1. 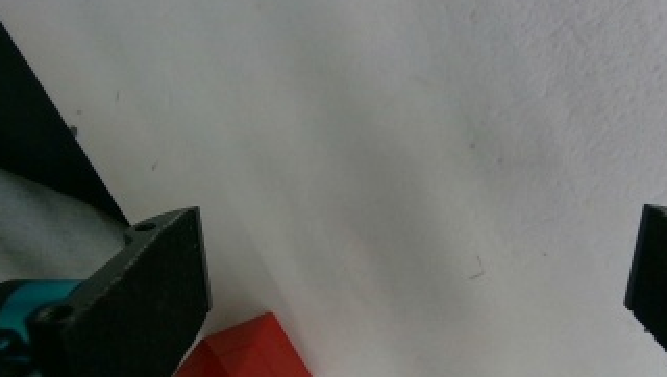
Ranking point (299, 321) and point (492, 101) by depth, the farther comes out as point (299, 321).
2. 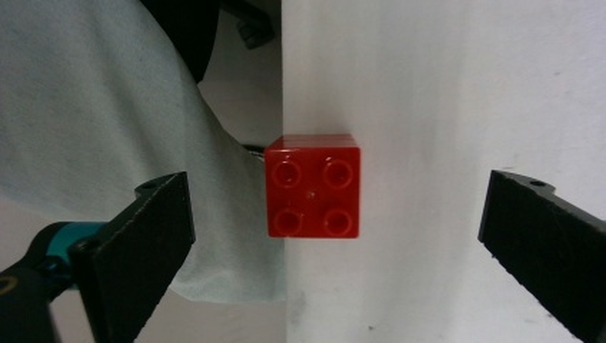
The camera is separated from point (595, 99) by 0.130 m.
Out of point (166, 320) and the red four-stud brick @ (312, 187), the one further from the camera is point (166, 320).
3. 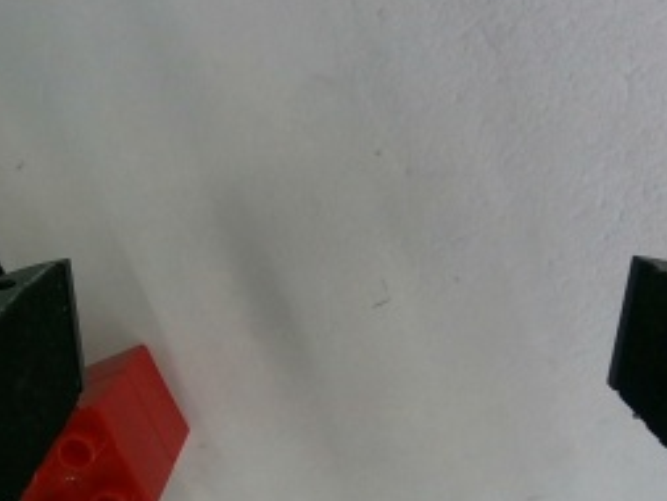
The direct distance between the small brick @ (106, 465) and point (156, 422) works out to 0.022 m.
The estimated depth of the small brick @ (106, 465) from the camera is 0.130 m.
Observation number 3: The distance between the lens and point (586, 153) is 0.162 m.
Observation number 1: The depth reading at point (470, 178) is 0.133 m.
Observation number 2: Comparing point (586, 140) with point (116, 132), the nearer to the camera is point (586, 140).
